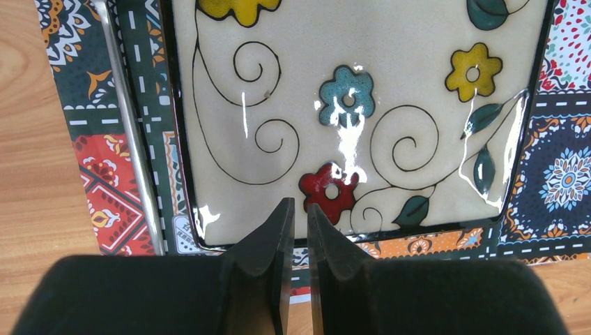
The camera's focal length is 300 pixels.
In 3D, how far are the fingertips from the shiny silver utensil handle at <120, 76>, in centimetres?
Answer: approx 11.5 centimetres
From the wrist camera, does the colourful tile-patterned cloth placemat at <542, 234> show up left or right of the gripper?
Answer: Right, that's it.
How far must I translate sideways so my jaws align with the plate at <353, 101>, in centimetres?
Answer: Just about 3.1 centimetres right.
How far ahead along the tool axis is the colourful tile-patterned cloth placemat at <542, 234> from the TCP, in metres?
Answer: 0.037 metres from the fingertips.
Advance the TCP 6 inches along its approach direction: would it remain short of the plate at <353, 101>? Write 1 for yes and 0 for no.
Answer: 0
